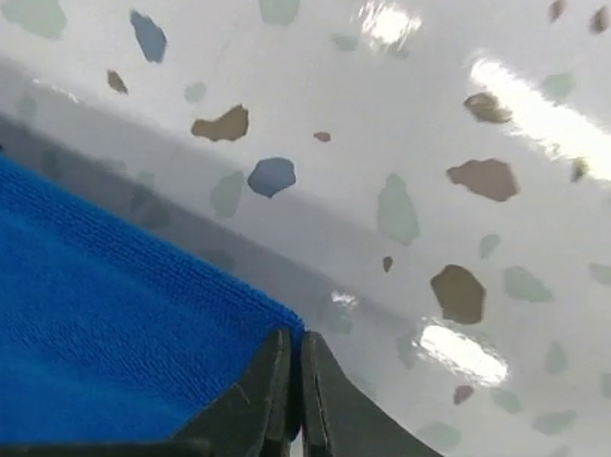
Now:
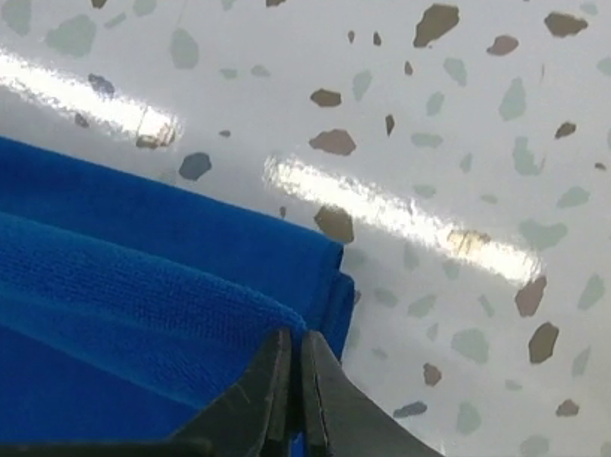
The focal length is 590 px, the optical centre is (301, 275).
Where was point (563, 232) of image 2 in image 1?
out of view
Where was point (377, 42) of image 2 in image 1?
[598, 26]
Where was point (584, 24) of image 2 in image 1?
out of view
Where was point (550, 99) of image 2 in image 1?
out of view
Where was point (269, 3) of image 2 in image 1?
out of view
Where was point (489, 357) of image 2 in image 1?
out of view
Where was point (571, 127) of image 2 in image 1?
out of view
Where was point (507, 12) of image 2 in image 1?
out of view
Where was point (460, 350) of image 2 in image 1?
out of view
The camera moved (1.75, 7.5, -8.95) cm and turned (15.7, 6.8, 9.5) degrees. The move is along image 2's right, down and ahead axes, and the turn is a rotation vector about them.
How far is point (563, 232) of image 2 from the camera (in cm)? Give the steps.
In image 1: out of view, so can't triangulate
Estimated depth ≈ 27.3 cm
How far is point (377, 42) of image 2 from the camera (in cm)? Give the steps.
In image 1: (598, 26)
Lens distortion: small
Corrected for the turn = (598, 26) rotated by (-15.7, -6.8, -9.5) degrees = (469, 173)
Shift in y = 173 − 42 = 131 px
Pixels from centre = 173 − 275 = -102 px
Depth = (focal length × move down − pixels from centre × move ahead) ÷ shift = (590 × 7.5 − (-102) × (-8.95)) ÷ 131 = (4425 − 912.9) ÷ 131 = 3512.1 ÷ 131 = 26.8 cm
